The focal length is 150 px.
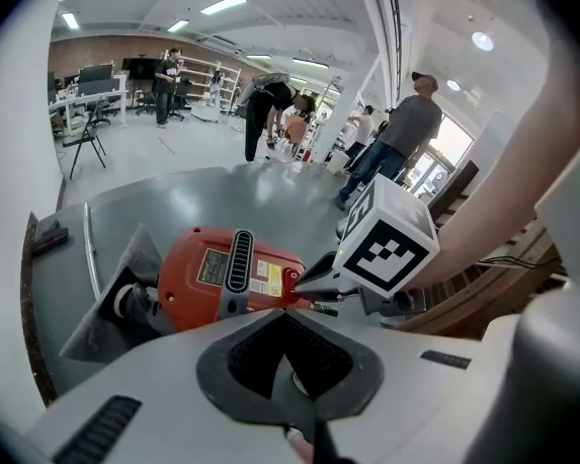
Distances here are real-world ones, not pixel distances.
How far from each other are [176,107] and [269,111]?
131.35 inches

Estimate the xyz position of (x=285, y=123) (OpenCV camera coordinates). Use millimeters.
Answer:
(-79, -2919, 3607)

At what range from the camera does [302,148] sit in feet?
11.377

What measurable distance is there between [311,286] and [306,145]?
4.019 meters

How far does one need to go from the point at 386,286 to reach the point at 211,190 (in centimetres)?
115.8

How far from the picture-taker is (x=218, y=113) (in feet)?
11.902

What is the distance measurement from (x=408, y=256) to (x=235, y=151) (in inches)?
120.30

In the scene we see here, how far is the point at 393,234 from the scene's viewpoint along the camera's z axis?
0.100m

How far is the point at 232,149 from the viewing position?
8.400ft

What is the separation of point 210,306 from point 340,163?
3.133 meters

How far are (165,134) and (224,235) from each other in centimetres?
345.3

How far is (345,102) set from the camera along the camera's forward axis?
2.201 metres

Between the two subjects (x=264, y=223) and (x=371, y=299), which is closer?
(x=371, y=299)

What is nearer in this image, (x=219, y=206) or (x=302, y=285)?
(x=302, y=285)

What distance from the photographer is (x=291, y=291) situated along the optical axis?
0.249 metres

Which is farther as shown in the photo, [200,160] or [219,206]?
[200,160]

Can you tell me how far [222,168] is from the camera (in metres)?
1.299

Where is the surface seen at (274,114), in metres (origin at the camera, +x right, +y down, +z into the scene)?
(-0.180, -1.522, 1.705)

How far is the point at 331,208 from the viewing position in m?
1.641

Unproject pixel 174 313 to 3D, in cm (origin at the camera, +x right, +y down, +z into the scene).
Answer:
(-14.0, 10.0, 14.5)

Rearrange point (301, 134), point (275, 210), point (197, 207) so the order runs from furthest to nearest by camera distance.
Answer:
1. point (301, 134)
2. point (275, 210)
3. point (197, 207)

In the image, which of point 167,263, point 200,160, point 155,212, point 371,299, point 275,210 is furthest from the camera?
point 200,160

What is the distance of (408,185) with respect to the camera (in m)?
3.641
